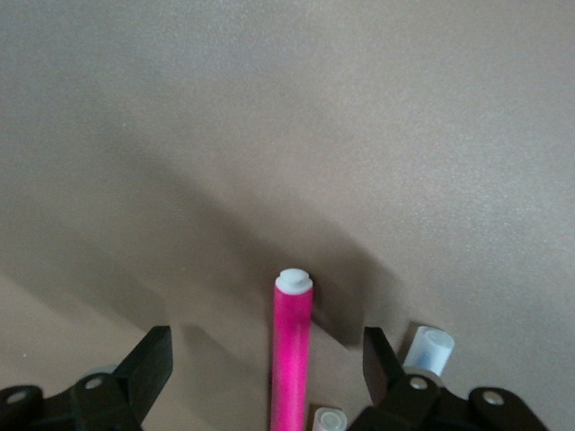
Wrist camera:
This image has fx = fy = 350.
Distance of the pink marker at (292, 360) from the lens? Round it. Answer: 15 cm.
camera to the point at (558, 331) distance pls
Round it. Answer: 14 cm.
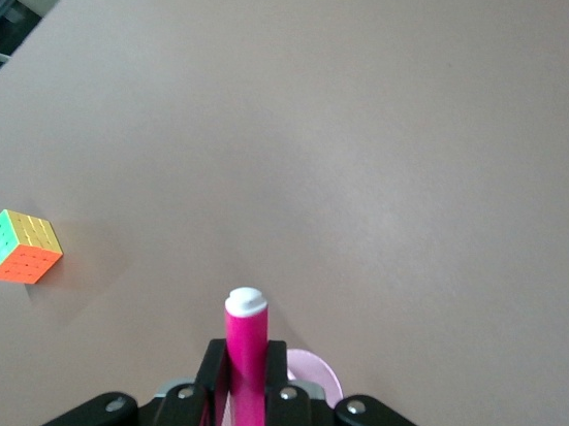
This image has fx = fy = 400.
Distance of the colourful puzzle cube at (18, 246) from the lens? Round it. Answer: 44 cm.
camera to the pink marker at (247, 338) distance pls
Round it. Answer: 14 cm.
